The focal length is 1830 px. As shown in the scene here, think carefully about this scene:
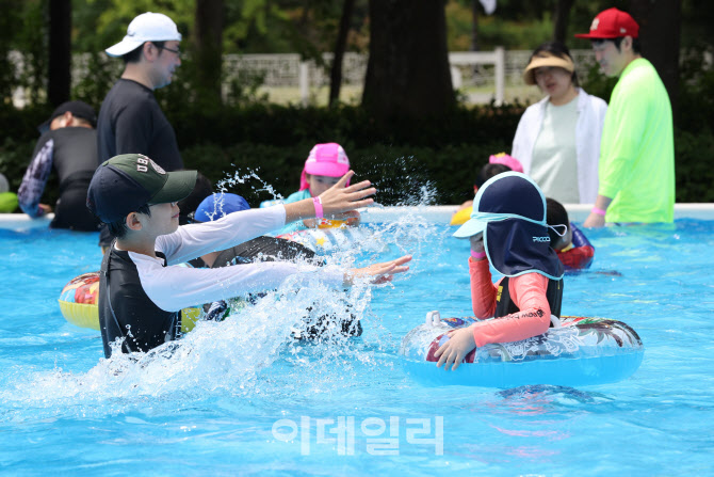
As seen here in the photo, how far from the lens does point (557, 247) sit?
45.5 ft

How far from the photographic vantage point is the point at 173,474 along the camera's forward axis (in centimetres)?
758

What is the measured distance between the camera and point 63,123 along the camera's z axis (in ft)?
64.0

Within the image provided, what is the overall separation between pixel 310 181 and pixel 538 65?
336 centimetres

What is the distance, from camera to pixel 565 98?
16656 millimetres

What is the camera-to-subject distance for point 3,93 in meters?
30.2

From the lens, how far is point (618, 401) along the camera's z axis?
9.19 m

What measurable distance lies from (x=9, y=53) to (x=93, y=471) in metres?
25.5

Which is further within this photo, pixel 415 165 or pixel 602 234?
pixel 415 165

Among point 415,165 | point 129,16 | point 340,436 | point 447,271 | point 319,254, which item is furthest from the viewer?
point 129,16

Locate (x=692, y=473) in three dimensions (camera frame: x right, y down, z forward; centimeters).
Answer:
(137, 96, 747)

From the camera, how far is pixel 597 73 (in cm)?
2987

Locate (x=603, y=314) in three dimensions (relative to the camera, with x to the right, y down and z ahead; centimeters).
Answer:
(171, 53, 1267)

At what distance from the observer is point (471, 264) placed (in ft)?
31.5

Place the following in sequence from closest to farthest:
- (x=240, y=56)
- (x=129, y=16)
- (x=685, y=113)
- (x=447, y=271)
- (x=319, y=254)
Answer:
(x=319, y=254)
(x=447, y=271)
(x=685, y=113)
(x=240, y=56)
(x=129, y=16)

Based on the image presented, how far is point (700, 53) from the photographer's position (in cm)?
3250

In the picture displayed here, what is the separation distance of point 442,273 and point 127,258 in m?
6.95

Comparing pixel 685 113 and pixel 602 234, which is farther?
pixel 685 113

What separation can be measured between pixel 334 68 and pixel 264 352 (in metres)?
27.0

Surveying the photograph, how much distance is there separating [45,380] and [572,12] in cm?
5797

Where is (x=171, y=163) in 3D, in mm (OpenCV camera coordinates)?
(-1312, -526, 12883)

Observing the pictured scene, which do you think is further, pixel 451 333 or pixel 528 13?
pixel 528 13

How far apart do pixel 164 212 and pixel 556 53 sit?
8.01 meters
